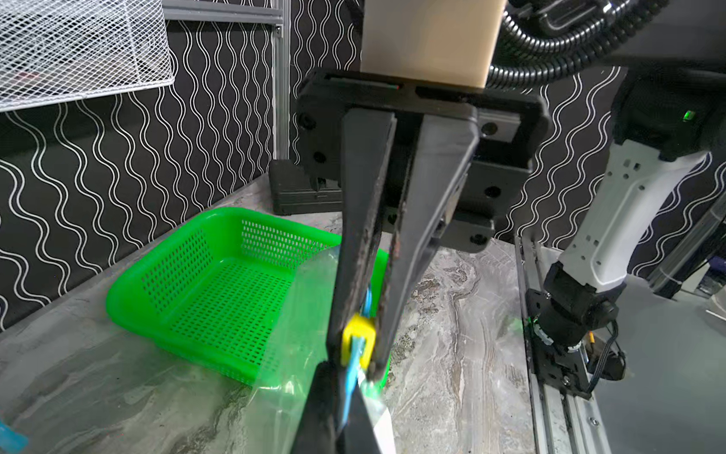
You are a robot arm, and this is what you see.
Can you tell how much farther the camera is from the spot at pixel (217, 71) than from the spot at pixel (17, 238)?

Estimated 10.2 in.

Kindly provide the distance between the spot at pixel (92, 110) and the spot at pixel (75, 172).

Close to 3.8 in.

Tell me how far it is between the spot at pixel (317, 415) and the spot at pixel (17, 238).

Close to 22.4 in.

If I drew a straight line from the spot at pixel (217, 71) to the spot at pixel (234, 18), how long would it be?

Close to 4.4 in.

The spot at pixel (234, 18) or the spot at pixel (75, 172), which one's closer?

Should be the spot at pixel (75, 172).

